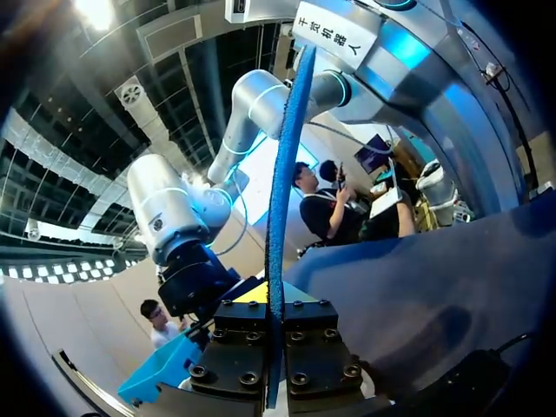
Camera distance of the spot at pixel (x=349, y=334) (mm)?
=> Depth: 251mm.
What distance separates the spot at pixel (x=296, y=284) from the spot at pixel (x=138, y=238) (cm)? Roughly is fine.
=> Close to 682cm.
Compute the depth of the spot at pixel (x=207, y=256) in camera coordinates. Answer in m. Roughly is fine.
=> About 0.20m.
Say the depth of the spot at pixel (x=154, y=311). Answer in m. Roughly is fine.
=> 1.23m from the camera.
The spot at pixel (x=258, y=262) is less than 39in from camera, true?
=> No
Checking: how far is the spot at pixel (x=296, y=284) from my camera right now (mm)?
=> Somewhere near 689mm.
